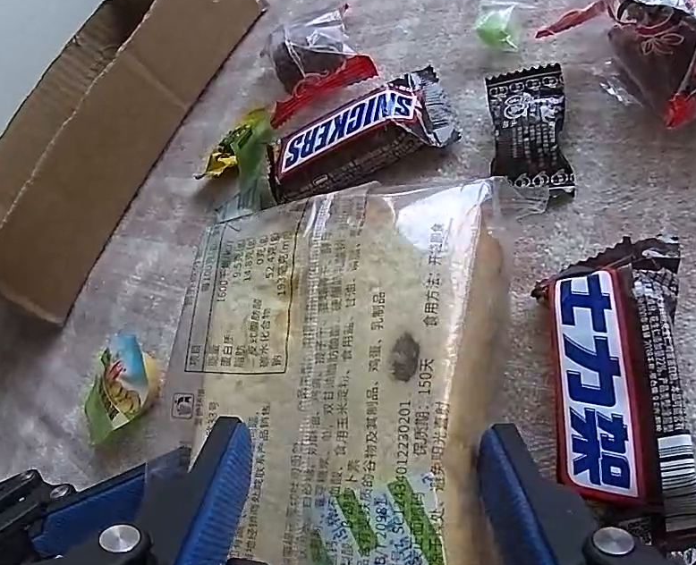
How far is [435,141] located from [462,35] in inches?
2.57

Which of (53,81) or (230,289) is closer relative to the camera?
(230,289)

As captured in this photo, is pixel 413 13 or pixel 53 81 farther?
pixel 53 81

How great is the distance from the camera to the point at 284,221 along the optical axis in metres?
0.152

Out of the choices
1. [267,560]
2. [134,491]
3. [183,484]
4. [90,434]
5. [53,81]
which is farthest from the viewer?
[53,81]

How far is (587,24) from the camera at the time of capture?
0.597 ft

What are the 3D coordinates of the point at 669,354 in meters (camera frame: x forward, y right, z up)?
(0.102, 0.068, -0.015)

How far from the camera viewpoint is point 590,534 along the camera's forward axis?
0.074 m

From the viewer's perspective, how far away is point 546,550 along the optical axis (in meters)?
0.074

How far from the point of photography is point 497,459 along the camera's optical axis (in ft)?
0.329

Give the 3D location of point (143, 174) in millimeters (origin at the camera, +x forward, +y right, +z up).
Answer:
(300, -118, 62)

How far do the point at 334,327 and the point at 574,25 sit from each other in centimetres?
14.7

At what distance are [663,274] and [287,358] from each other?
9.3cm

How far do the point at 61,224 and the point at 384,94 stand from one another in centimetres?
18.5

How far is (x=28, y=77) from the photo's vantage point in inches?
16.93

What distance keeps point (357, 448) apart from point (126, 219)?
23.3 centimetres

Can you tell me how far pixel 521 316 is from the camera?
146 millimetres

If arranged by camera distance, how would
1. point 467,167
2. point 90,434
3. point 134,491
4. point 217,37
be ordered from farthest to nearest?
1. point 217,37
2. point 90,434
3. point 467,167
4. point 134,491

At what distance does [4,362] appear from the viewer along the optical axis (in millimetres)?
312

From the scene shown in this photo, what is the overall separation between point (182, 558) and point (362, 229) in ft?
0.289

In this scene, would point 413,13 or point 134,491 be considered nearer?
point 134,491

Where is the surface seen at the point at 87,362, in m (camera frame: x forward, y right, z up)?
(0.250, -0.129, -0.039)

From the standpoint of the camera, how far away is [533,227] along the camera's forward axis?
0.517ft
